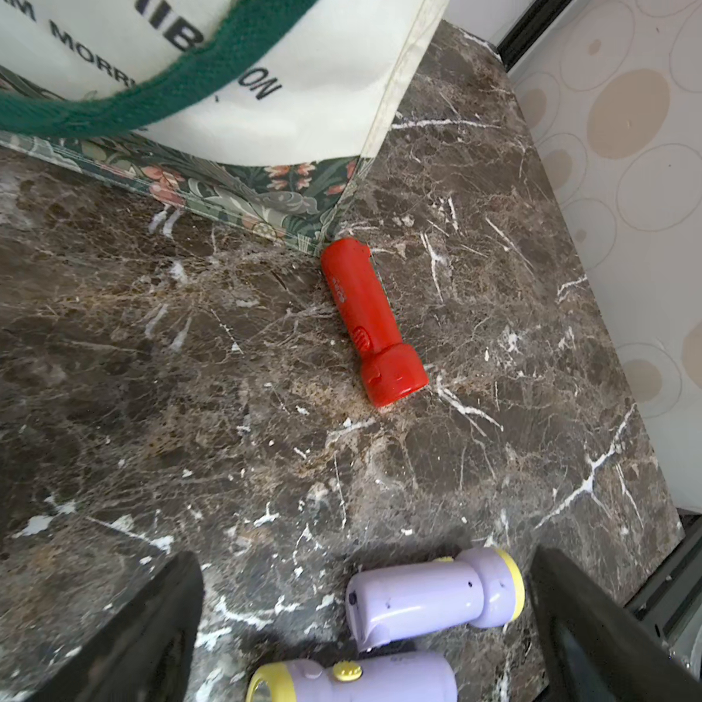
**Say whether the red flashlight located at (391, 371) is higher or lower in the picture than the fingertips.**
The red flashlight located at (391, 371) is higher in the picture.

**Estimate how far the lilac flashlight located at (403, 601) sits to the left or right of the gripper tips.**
About 2.3 centimetres to the right, I think.

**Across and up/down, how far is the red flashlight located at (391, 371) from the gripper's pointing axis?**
The gripper should go 1.9 centimetres to the right and 4.8 centimetres down.

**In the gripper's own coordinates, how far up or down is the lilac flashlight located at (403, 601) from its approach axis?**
Nudge it 14.1 centimetres down.

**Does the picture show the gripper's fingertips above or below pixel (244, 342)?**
In the picture, the gripper's fingertips are below pixel (244, 342).

